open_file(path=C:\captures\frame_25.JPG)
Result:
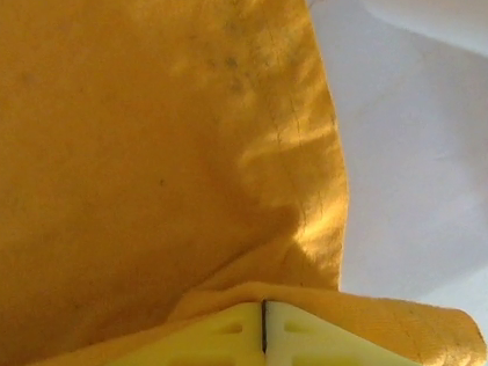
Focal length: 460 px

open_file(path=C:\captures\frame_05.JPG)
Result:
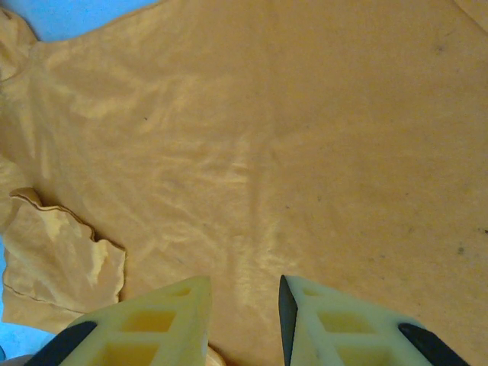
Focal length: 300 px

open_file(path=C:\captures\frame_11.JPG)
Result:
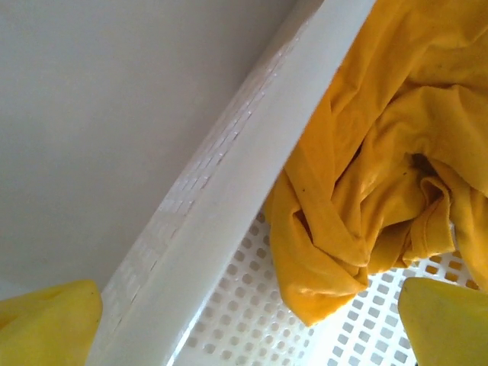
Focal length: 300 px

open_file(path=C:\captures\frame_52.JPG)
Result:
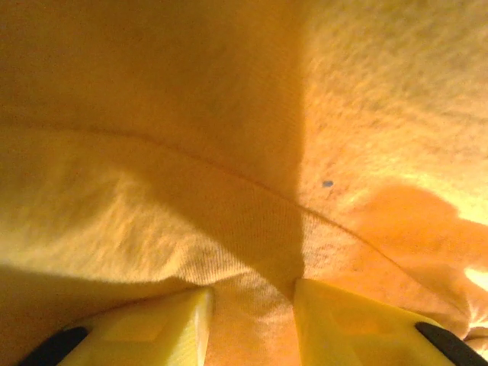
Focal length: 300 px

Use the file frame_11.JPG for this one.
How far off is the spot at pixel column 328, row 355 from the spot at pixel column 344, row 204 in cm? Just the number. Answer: 17.2
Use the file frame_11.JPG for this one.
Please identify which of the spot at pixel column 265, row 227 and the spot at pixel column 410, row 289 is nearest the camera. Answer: spot at pixel column 410, row 289
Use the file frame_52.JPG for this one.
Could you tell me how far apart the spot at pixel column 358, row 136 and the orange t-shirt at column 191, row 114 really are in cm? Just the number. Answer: 4.2
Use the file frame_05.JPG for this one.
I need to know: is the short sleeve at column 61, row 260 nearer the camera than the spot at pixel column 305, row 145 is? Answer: no
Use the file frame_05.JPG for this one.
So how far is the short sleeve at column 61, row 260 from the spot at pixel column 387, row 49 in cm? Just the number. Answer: 38.6
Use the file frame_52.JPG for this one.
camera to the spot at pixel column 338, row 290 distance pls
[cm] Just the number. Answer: 8.0
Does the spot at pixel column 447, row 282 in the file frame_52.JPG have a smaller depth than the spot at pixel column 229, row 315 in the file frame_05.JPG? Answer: yes
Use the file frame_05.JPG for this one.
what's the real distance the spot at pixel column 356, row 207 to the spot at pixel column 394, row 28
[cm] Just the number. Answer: 9.5
